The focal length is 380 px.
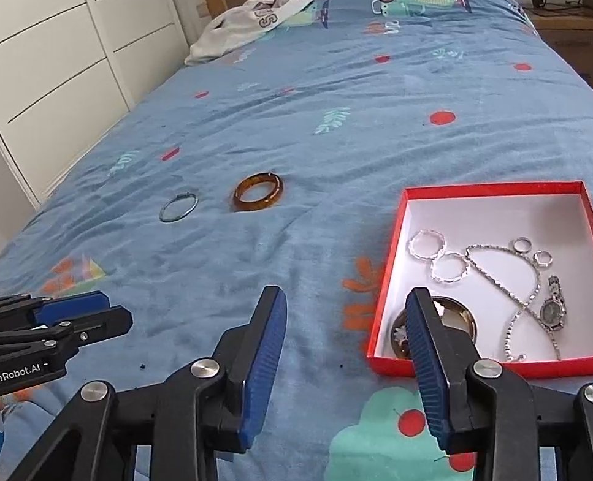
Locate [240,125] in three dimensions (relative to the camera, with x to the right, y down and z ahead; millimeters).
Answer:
(-123, -242, 774)

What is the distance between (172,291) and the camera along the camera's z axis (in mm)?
464

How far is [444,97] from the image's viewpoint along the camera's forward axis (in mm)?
627

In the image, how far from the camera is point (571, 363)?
0.695ft

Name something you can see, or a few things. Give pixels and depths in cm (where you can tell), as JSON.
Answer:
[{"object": "amber bangle", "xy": [259, 192]}, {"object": "white garment", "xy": [244, 23], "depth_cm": 144.4}, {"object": "thin silver ring", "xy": [177, 206]}]

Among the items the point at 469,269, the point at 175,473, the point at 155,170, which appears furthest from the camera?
the point at 155,170

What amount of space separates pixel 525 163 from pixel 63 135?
1.605 metres

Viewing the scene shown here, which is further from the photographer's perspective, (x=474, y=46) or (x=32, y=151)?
(x=32, y=151)

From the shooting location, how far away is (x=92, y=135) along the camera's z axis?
4.820ft

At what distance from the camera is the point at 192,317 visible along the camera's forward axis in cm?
42.1

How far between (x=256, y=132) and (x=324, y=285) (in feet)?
1.422

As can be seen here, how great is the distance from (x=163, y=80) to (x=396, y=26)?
1.373 metres

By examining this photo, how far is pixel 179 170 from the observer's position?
69.0cm

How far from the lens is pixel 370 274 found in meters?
0.379

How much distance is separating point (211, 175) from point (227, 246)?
19.8cm

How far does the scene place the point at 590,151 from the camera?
0.390 meters

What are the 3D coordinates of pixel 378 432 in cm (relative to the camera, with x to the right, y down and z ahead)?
(5.8, 15.0, 26.1)

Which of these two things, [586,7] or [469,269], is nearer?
[469,269]
